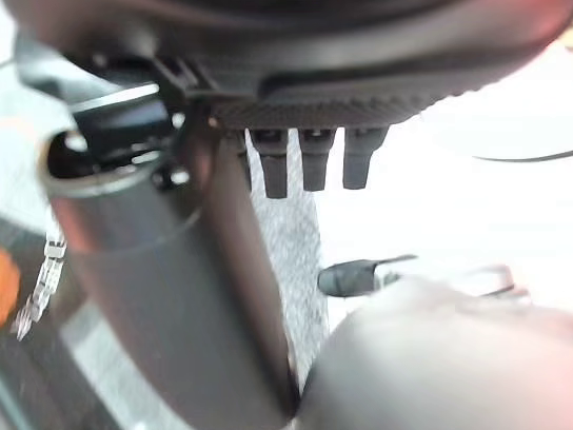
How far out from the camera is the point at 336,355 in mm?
101

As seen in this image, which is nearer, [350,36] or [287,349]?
[350,36]

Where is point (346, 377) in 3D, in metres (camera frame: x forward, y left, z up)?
(0.091, -0.017, -0.047)

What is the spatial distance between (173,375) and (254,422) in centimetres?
2.9

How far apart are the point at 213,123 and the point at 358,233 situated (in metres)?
0.62

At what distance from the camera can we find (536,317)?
0.331 feet

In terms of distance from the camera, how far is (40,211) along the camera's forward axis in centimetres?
27.8

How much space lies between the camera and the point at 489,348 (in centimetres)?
8.8

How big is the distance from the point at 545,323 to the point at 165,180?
116 mm

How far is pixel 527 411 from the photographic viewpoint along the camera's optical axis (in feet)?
0.24

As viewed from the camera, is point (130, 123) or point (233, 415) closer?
point (130, 123)

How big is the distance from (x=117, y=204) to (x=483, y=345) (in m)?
0.10

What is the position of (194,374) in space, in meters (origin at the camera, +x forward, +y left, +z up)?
(0.061, 0.018, -0.031)

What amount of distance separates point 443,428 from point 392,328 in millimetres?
32

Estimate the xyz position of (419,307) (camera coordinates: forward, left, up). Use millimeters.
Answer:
(111, -47, -32)

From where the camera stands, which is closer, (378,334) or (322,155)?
(378,334)

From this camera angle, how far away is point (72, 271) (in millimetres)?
257

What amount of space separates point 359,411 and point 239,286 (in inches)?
2.07

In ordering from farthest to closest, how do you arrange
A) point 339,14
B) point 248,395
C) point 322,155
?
point 322,155
point 248,395
point 339,14

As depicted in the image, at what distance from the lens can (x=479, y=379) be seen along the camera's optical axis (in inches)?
3.15

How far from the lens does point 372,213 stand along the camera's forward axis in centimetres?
65.2

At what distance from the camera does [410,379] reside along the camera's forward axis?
0.08 meters

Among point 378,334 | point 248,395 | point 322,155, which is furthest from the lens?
point 322,155
